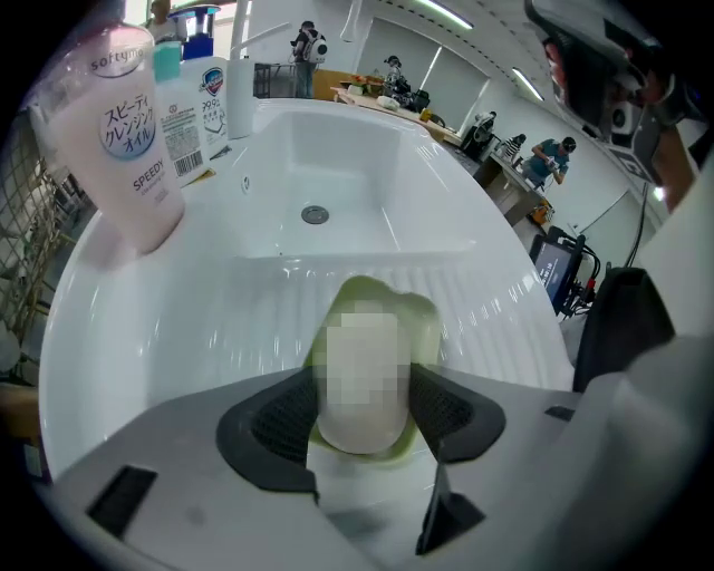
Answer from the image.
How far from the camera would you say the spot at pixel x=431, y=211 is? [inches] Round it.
About 10 in.

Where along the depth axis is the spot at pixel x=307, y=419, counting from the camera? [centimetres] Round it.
About 7 cm.

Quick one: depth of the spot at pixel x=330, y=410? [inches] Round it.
About 3 in.

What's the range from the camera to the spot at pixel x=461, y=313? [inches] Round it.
About 6 in.

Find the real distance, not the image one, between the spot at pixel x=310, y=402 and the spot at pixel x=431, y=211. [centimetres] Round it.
About 29 cm.

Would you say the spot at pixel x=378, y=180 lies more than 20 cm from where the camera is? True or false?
True.

